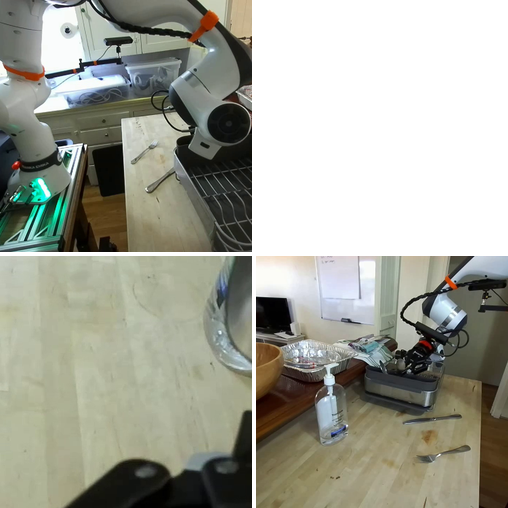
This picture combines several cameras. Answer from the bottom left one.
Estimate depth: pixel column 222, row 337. It's roughly 44.8 cm from the lens.
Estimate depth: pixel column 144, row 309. It's roughly 46.3 cm from the lens.
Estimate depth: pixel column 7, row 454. It's roughly 34.1 cm from the lens.
